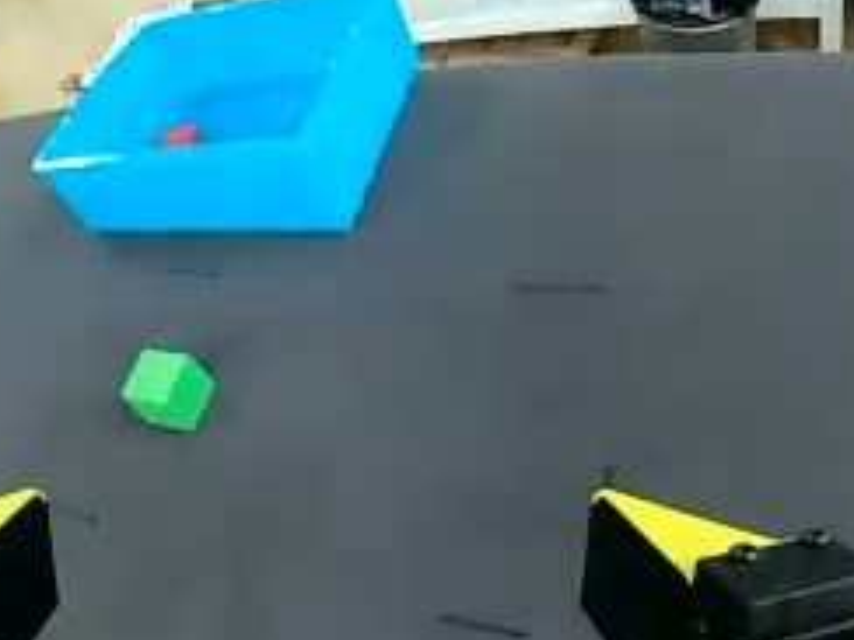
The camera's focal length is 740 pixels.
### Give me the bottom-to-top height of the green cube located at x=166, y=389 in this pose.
Roughly 2.8 cm.

